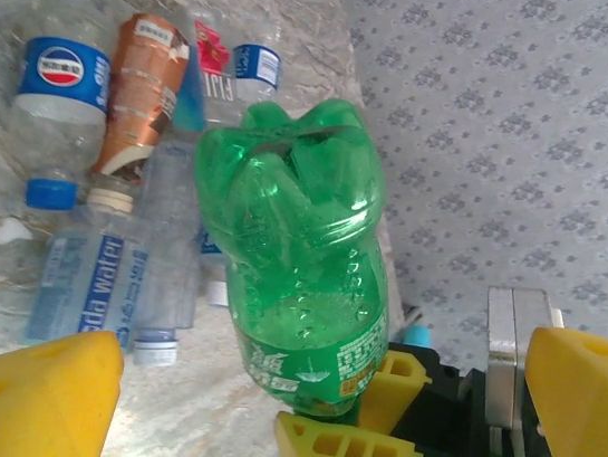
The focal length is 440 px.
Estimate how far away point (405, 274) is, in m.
0.862
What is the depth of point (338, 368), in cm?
15.2
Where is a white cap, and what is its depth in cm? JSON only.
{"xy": [150, 353], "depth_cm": 33.4}
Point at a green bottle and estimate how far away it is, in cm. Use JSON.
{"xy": [291, 189], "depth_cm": 12.1}
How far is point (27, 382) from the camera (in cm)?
6.8
